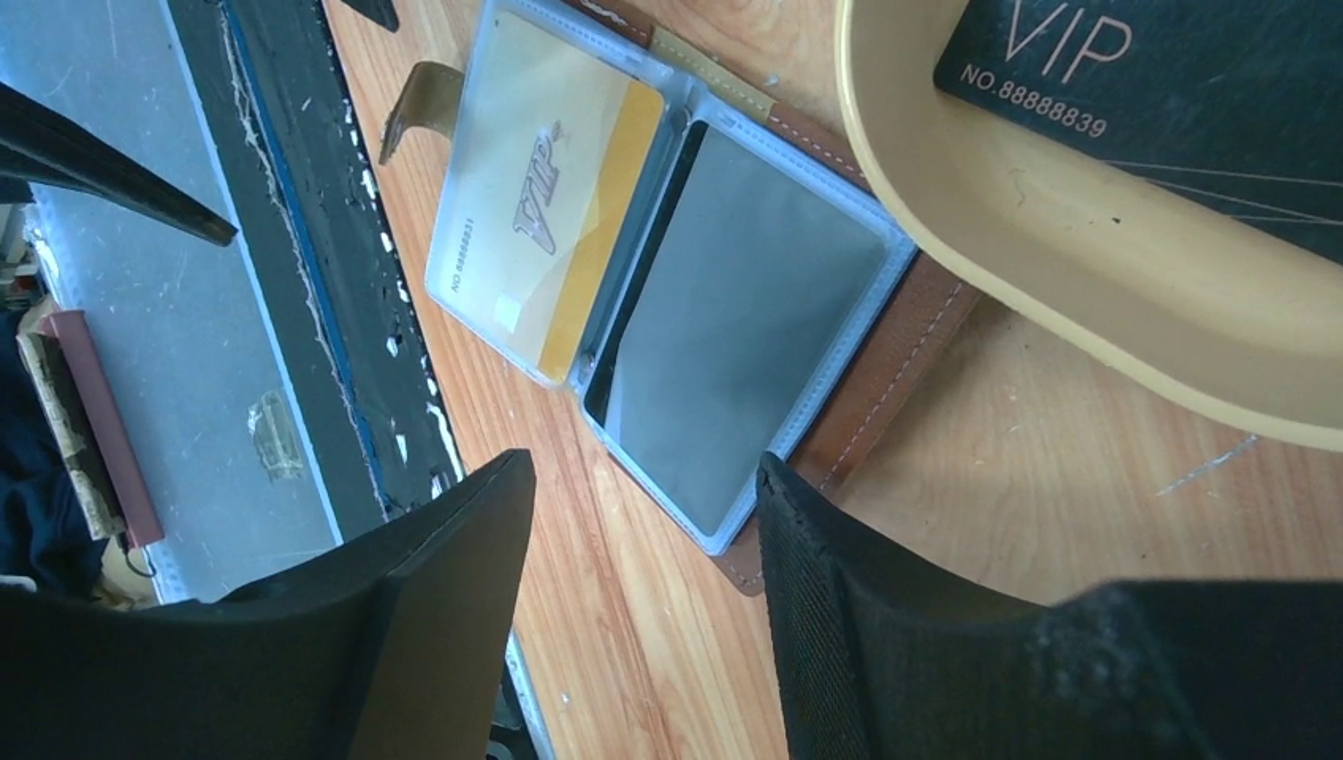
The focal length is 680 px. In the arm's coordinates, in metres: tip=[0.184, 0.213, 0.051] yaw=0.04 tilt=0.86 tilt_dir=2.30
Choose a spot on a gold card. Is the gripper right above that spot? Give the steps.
Gold card: at (556, 122)
Going straight down, the gripper lands at: (697, 437)
Gap right in the picture ≈ -0.042 m
Gap up in the picture ≈ 0.076 m
Picture right, in the arm's axes = (cos(yaw), sin(yaw)) = (cos(0.04), sin(0.04)) = (0.999, 0.040)
Picture up, in the arm's axes = (-sin(yaw), cos(yaw)) = (-0.040, 0.999)
Move = gap right × picture right + gap up × picture up = -0.042 × (0.999, 0.040) + 0.076 × (-0.040, 0.999) = (-0.045, 0.074) m
New position = tip + move = (0.184, 0.213) + (-0.045, 0.074) = (0.139, 0.287) m
Distance to move = √((-0.045)² + 0.074²) = 0.087 m
Lined up (within 0.02 m)? 0.087 ≥ 0.02, so no
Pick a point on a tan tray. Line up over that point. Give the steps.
Tan tray: at (1196, 301)
Going straight down, the gripper lands at: (697, 437)
Gap right in the picture ≈ 0.092 m
Gap up in the picture ≈ 0.040 m
Picture right, in the arm's axes = (cos(yaw), sin(yaw)) = (cos(0.04), sin(0.04)) = (0.999, 0.040)
Picture up, in the arm's axes = (-sin(yaw), cos(yaw)) = (-0.040, 0.999)
Move = gap right × picture right + gap up × picture up = 0.092 × (0.999, 0.040) + 0.040 × (-0.040, 0.999) = (0.090, 0.044) m
New position = tip + move = (0.184, 0.213) + (0.090, 0.044) = (0.274, 0.257) m
Distance to move = √(0.090² + 0.044²) = 0.100 m
Lined up to begin with (within 0.02 m)? 0.100 ≥ 0.02, so no
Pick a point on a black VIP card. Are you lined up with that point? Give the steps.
Black VIP card: at (1187, 87)
Going straight down, the gripper lands at: (697, 437)
Gap right in the picture ≈ 0.086 m
Gap up in the picture ≈ 0.073 m
Picture right, in the arm's axes = (cos(yaw), sin(yaw)) = (cos(0.04), sin(0.04)) = (0.999, 0.040)
Picture up, in the arm's axes = (-sin(yaw), cos(yaw)) = (-0.040, 0.999)
Move = gap right × picture right + gap up × picture up = 0.086 × (0.999, 0.040) + 0.073 × (-0.040, 0.999) = (0.083, 0.076) m
New position = tip + move = (0.184, 0.213) + (0.083, 0.076) = (0.267, 0.289) m
Distance to move = √(0.083² + 0.076²) = 0.113 m
Lined up (within 0.02 m)? 0.113 ≥ 0.02, so no
